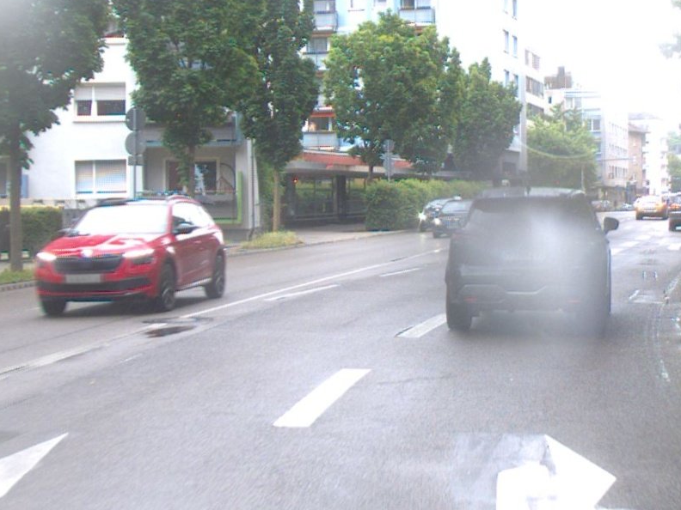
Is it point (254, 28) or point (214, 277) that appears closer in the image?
point (214, 277)

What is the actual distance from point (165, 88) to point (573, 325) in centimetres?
2676

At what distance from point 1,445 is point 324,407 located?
234cm

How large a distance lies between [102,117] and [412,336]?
39.6m

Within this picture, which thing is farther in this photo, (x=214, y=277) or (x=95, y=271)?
(x=214, y=277)

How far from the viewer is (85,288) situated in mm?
19363

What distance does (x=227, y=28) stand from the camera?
42.8 meters

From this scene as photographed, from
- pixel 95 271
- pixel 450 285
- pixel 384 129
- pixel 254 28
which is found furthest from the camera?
pixel 384 129

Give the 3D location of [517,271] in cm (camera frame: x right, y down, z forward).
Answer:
(187, 17, 1462)

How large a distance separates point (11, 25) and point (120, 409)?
18.9 metres

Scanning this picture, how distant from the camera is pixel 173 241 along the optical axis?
1972 centimetres

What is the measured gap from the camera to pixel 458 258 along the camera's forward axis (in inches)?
584

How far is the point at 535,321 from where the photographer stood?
14616 millimetres

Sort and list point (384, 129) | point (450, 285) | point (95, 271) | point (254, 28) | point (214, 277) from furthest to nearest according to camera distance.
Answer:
point (384, 129), point (254, 28), point (214, 277), point (95, 271), point (450, 285)

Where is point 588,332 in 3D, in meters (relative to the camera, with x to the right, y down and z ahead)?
(2.74, 0.82, 15.18)

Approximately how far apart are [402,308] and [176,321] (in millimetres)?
3074

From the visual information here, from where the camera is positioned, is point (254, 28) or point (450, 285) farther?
point (254, 28)

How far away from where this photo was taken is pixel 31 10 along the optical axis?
2753cm

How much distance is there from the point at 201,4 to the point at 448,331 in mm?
26588

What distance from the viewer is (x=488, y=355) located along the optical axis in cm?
1473

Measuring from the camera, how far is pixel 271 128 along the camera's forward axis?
48.6 meters

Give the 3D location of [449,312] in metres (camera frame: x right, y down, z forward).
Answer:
(1.17, 0.59, 14.87)

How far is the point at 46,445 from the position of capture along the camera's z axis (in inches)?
346
